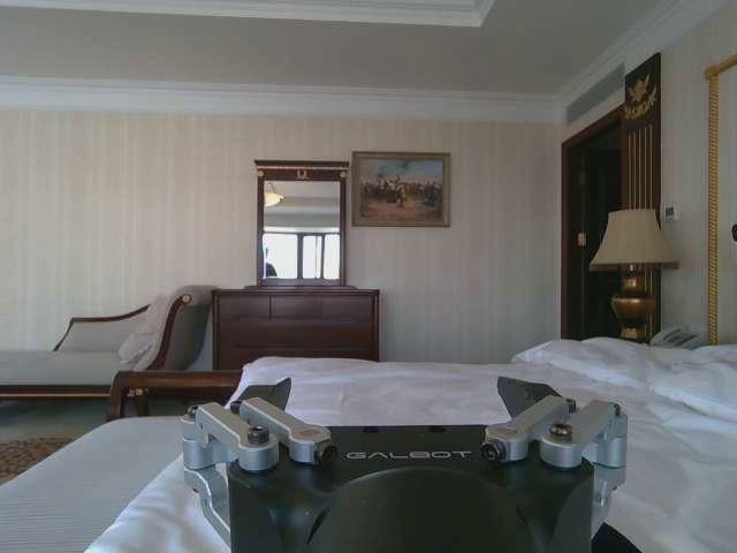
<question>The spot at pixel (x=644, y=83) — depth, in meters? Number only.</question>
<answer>2.732</answer>
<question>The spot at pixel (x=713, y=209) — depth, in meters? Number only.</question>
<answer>2.240</answer>
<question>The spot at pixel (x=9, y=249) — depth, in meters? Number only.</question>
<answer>3.487</answer>
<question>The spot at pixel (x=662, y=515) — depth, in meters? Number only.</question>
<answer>0.598</answer>
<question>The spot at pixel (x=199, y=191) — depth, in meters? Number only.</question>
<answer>3.601</answer>
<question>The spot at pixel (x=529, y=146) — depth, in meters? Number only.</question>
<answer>3.810</answer>
